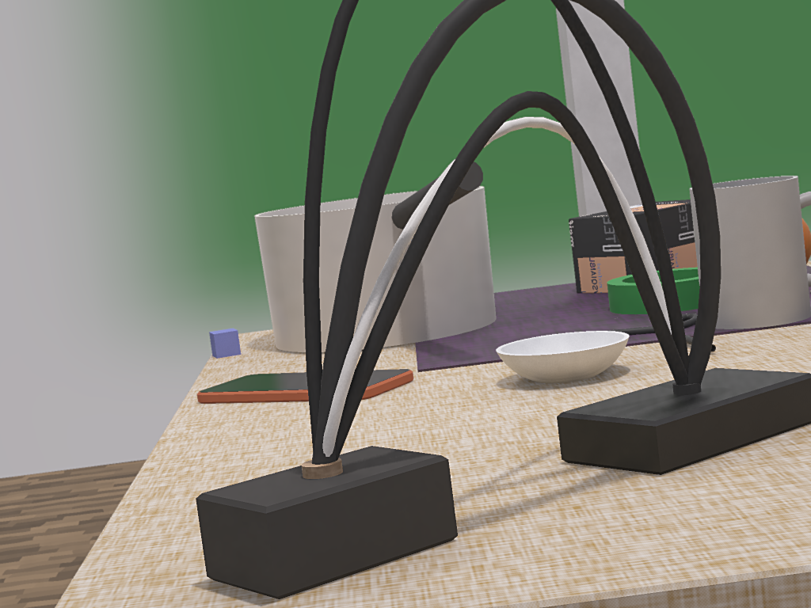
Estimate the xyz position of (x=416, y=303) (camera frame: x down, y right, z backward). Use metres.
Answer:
(0.000, 0.009, -1.264)

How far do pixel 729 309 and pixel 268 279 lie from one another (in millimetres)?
403

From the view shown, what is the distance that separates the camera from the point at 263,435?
0.953 metres

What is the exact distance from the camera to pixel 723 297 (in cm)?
112.9

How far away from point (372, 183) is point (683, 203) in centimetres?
86.3

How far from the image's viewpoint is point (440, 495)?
65.0cm

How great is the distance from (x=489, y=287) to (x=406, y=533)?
27.60 inches

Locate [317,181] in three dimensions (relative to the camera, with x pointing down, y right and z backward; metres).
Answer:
(-0.051, -0.037, -0.653)

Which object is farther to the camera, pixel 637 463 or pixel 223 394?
pixel 223 394

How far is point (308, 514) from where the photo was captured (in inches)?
23.98

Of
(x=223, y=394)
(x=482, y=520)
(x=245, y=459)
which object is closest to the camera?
(x=482, y=520)

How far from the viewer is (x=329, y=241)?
1.258m

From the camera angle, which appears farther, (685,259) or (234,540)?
(685,259)

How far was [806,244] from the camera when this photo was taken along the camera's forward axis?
1345mm

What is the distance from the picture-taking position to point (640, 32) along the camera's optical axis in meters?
0.718

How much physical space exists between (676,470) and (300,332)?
1.974 ft

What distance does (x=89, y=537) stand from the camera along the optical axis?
474.5cm
